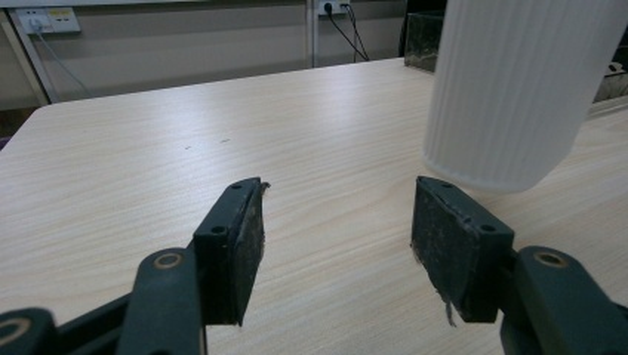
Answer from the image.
Which has the larger depth value, pixel x=128, y=188 or pixel x=258, y=85?
=> pixel x=258, y=85
For this image, determine the depth of pixel x=219, y=70. I need it in centimetres.
=> 153.0 cm
What's the length of the vector from pixel x=120, y=222 to pixel x=21, y=156? I need it in centimetres.
=> 15.4 cm
Pixel x=194, y=151 and pixel x=120, y=222: which one is nearer to the camera?
=> pixel x=120, y=222
Which is further into the scene, pixel x=371, y=330 or pixel x=21, y=156?
=> pixel x=21, y=156
Based on this photo, what's the distance between pixel x=128, y=188 and pixel x=194, y=151? I need it in centimetres.
=> 6.4 cm
how far apart pixel x=219, y=70 and pixel x=258, y=85
I need it in centimetres.
=> 122.3 cm
